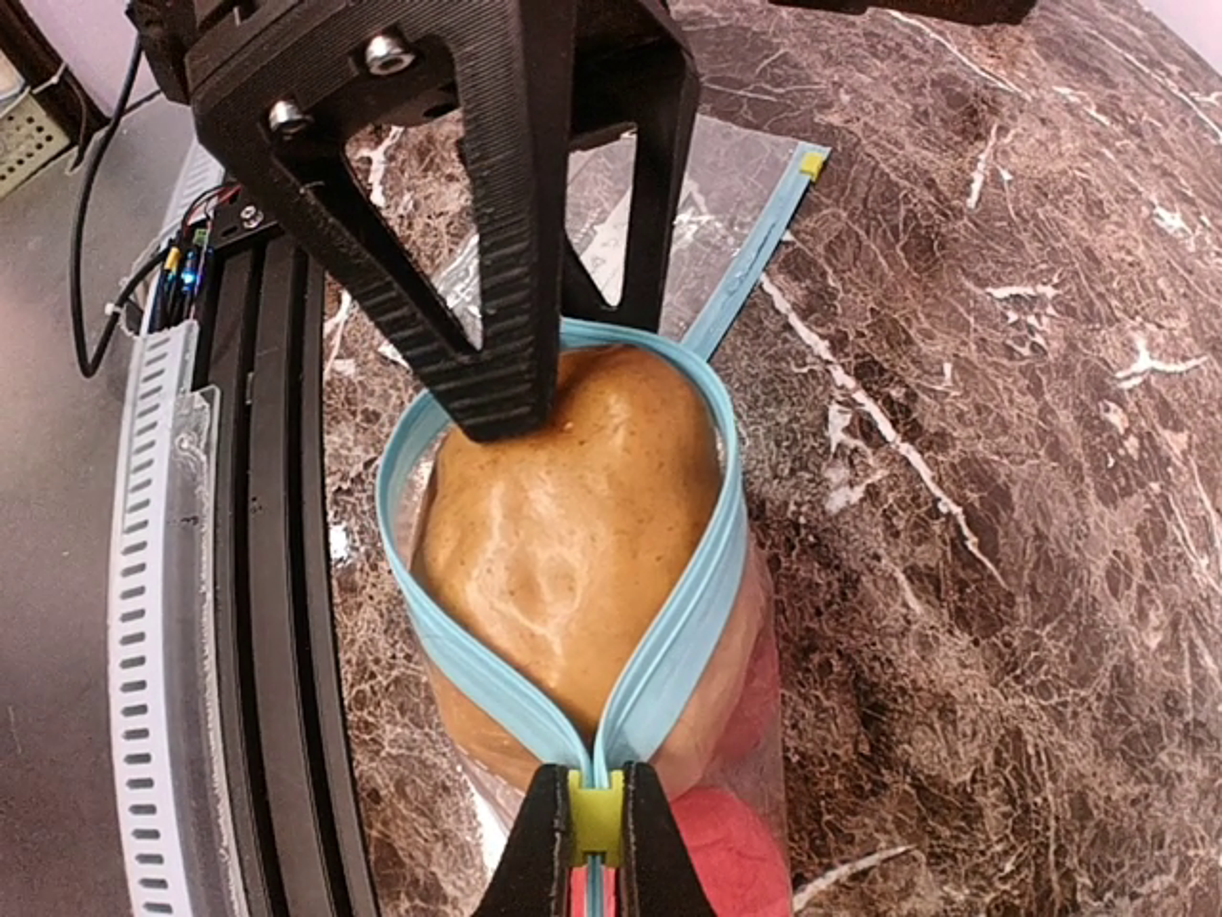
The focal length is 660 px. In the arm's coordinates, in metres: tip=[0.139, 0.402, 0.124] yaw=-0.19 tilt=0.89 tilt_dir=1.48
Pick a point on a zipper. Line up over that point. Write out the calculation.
Zipper: at (678, 614)
Going straight down, the gripper lands at: (595, 792)
Error right in the picture ≈ 0.013 m
Error up in the picture ≈ 0.027 m
Picture right, in the arm's axes = (cos(yaw), sin(yaw)) = (cos(-0.19), sin(-0.19)) = (0.982, -0.189)
Picture up, in the arm's axes = (-sin(yaw), cos(yaw)) = (0.189, 0.982)
Move = error right × picture right + error up × picture up = 0.013 × (0.982, -0.189) + 0.027 × (0.189, 0.982) = (0.018, 0.024) m
New position = tip + move = (0.139, 0.402) + (0.018, 0.024) = (0.157, 0.426) m
Length of the move = √(0.018² + 0.024²) = 0.030 m
Lined up before the move (within 0.02 m)? 0.030 ≥ 0.02, so no
